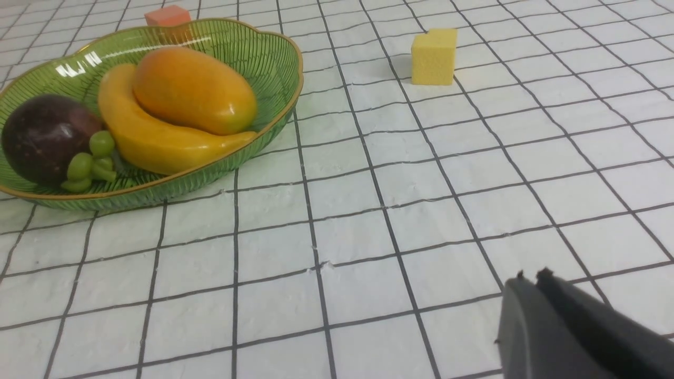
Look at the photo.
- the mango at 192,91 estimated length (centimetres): 10
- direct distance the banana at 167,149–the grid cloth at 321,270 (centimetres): 14
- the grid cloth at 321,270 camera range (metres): 0.28
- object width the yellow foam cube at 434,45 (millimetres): 35
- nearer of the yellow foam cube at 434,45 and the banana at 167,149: banana
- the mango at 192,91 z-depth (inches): 14
